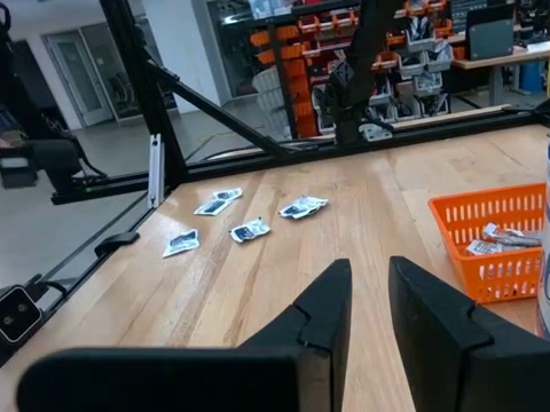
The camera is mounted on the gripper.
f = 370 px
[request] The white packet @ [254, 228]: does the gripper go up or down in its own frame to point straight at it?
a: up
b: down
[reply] b
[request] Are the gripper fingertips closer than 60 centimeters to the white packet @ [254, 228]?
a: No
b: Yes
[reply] b
